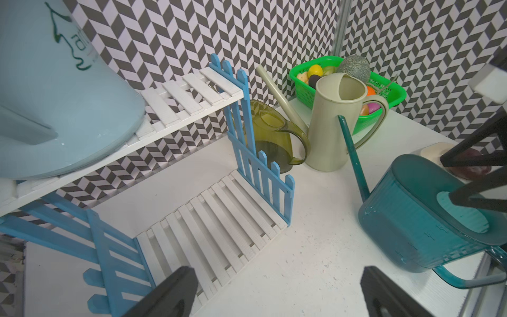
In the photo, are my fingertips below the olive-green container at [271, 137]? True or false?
True.

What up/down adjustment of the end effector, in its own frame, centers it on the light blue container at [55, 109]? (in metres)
0.062m up.

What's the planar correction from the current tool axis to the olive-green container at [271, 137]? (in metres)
0.023m to the right, 0.067m down.

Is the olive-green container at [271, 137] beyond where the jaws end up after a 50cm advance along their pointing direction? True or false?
False.

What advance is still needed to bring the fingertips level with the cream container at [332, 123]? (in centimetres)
About 35.7cm.

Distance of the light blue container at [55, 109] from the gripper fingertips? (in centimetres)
About 19.7cm.

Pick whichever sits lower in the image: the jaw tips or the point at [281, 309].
The point at [281, 309].

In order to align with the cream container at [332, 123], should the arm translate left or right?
Right.

